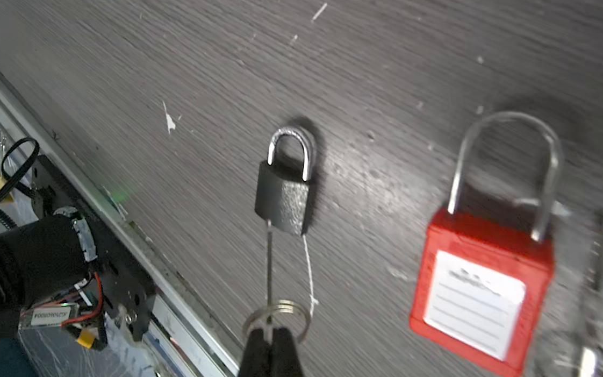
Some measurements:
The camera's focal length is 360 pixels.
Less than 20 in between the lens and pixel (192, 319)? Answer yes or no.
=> Yes
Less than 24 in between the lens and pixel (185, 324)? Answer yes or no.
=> Yes
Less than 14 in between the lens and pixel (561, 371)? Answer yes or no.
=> Yes
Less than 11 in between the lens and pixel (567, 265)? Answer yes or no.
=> Yes
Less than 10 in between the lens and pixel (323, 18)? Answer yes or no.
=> Yes
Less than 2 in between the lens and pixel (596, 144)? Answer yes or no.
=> No
